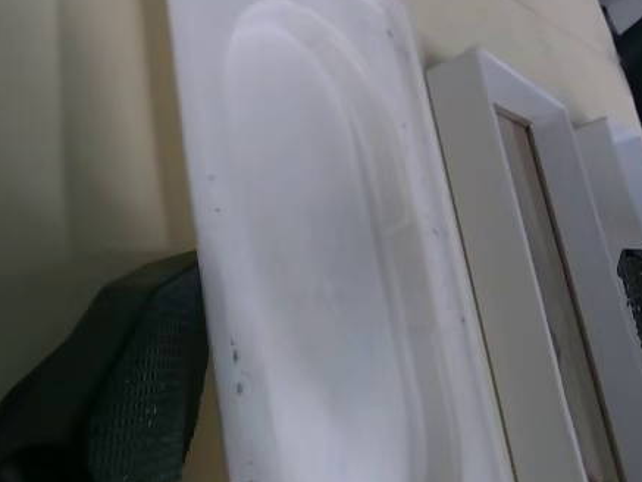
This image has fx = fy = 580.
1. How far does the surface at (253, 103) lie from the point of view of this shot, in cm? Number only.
12.9
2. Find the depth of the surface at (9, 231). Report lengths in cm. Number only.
8.9
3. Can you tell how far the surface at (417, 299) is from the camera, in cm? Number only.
15.6
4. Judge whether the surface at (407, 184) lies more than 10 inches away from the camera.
no
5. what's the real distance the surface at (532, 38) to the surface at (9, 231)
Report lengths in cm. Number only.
33.6
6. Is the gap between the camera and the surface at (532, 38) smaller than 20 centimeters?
no
